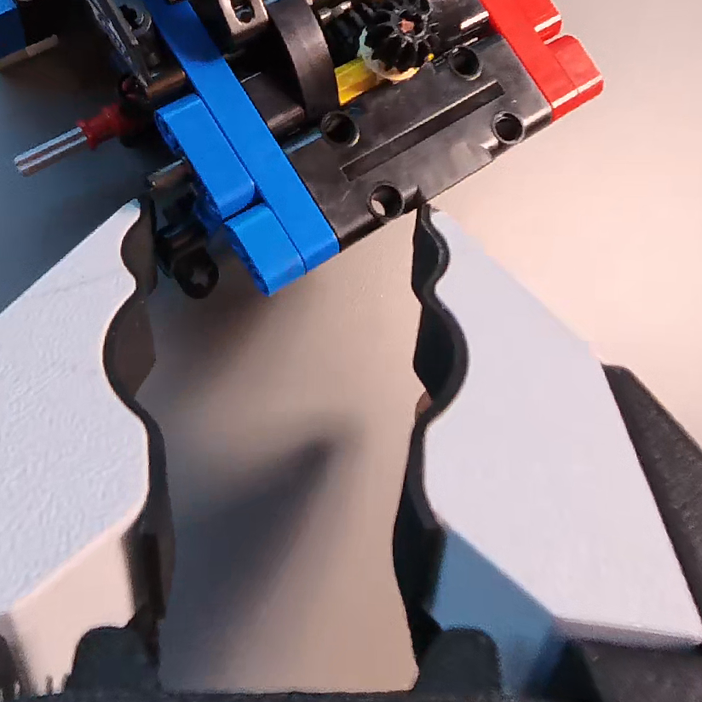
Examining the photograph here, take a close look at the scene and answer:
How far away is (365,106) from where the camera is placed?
130 mm

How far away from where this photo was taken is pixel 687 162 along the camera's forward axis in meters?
0.21

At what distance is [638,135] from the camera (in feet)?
0.68

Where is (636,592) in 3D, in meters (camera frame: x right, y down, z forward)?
(0.026, 0.021, 0.070)

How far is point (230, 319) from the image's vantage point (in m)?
0.16

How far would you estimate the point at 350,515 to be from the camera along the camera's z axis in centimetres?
16.8

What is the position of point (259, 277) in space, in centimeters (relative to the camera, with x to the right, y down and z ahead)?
(-1.7, -1.5, 12.2)

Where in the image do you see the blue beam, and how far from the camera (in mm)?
(244, 192), 119 mm

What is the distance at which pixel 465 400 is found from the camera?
0.09 metres

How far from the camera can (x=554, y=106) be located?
13.8 centimetres

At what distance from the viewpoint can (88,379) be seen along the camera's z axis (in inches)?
3.40
